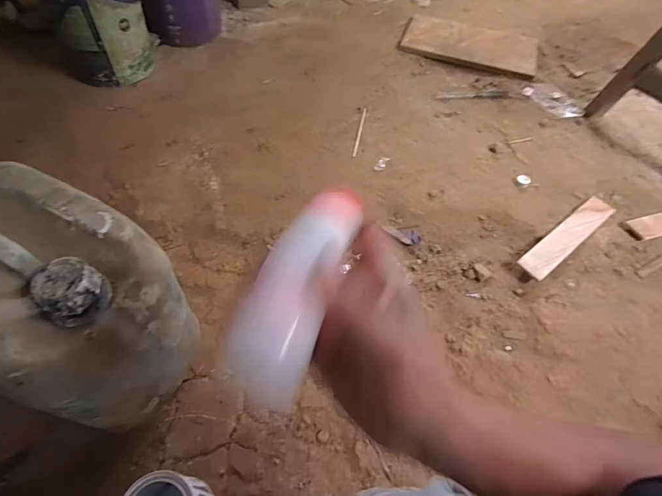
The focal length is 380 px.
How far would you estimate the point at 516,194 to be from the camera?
43.04 inches

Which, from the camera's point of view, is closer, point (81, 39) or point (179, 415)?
point (179, 415)

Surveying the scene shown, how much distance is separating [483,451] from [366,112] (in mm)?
1198

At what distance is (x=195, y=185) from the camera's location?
1.012 m

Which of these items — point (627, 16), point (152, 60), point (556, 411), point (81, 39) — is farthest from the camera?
point (627, 16)

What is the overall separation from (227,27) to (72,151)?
0.831 meters

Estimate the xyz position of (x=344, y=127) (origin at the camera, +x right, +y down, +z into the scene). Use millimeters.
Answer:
(38, -388, 1219)

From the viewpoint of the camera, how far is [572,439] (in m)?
0.255

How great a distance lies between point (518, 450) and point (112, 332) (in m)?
0.403

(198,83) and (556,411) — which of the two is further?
(198,83)

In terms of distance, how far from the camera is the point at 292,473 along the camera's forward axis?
2.185 ft

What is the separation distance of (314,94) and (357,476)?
1.132 meters

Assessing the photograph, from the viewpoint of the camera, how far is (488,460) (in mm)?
216

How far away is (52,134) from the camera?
1.148 meters

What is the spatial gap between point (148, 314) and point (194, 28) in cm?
134.4

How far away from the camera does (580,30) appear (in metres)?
1.778

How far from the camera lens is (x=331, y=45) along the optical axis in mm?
1541

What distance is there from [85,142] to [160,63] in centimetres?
47.1

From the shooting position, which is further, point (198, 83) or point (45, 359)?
point (198, 83)

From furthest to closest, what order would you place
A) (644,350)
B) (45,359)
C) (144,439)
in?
(644,350) → (144,439) → (45,359)

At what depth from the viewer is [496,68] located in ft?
4.991

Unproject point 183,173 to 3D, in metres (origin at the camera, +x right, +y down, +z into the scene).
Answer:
(-0.425, -0.215, 1.046)

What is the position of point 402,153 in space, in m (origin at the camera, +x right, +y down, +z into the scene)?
(0.207, -0.282, 1.152)
